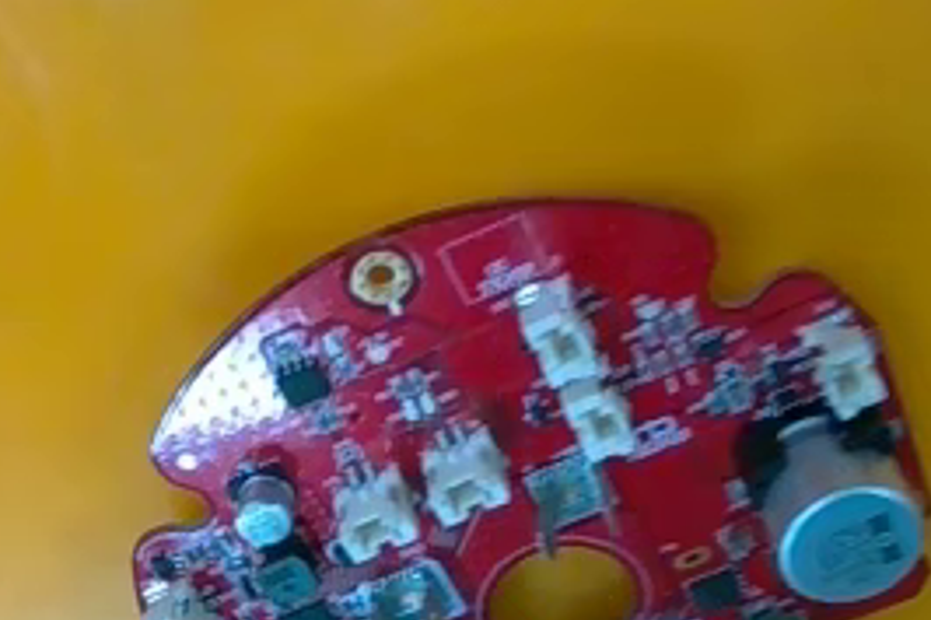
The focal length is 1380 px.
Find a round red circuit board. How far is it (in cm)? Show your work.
Location: (533, 548)
Opposite edges: (136, 577), (910, 452)
Span in the image = sqrt((910 - 136)**2 + (577 - 452)**2) = 784 px
Physical span ~ 9.3 cm
Depth = focal length * physical span / span in the image = 1380 * 9.3 / 784 = 16.4 cm
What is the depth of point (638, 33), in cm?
14.8
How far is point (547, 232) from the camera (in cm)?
14.6
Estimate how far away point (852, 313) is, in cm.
15.0
